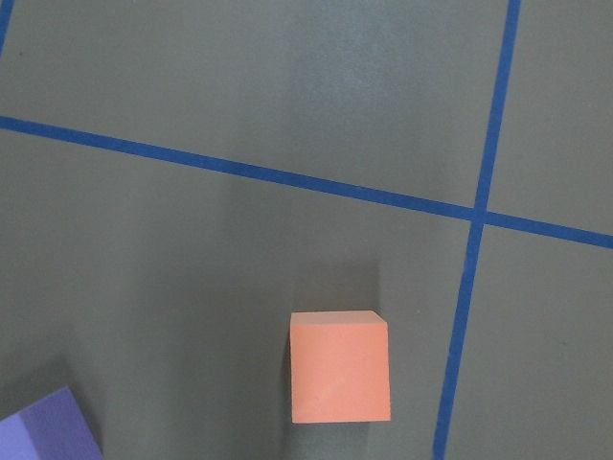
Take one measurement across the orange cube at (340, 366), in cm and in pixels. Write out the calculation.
Physical span ≈ 6.1 cm
Edge pixels: (291, 368), (388, 365)
Apparent span = √((388 - 291)² + (368 - 365)²) = 97 px
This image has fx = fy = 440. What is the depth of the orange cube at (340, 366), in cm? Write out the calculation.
Depth = focal length · physical span / apparent span = 440 · 6.1 / 97 = 27.7 cm
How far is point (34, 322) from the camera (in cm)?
34.2
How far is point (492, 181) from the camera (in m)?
0.350
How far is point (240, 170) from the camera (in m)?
0.349
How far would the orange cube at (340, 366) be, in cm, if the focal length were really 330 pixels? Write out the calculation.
Depth = focal length · physical span / apparent span = 330 · 6.1 / 97 = 20.8 cm
